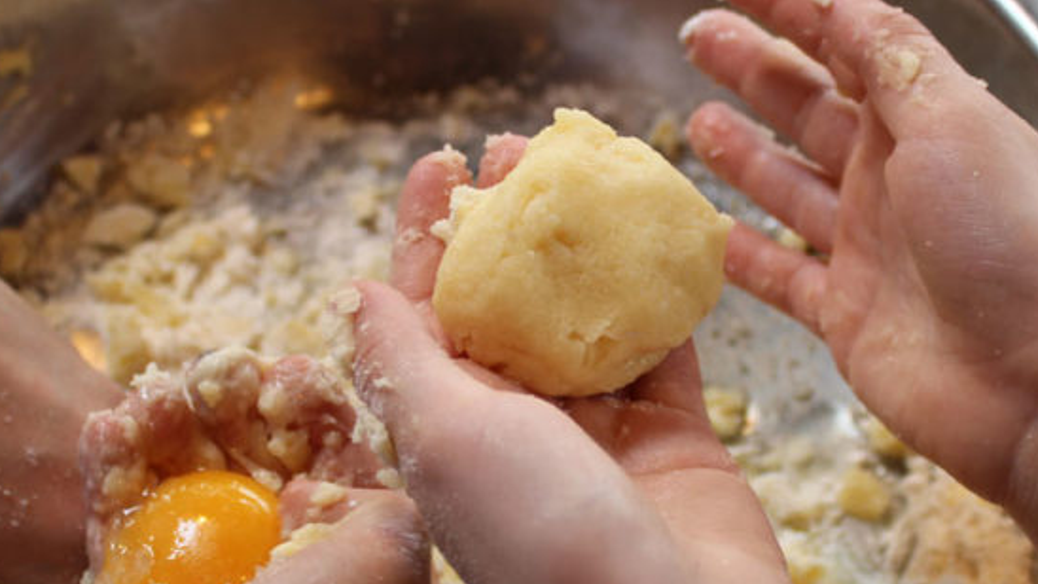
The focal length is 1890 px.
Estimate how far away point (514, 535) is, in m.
0.325
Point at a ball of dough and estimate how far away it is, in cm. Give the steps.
Location: (578, 262)
Edges: (446, 330), (703, 198)
Size in the image = sqrt((703 - 446)^2 + (330 - 198)^2) = 289 px
Real size ≈ 5.8 cm
Distance = focal length * real size / size in the image = 1890 * 5.8 / 289 = 37.9 cm
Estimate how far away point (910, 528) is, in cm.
47.6
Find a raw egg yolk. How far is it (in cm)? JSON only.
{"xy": [188, 554], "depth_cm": 38.8}
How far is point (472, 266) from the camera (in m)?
0.376
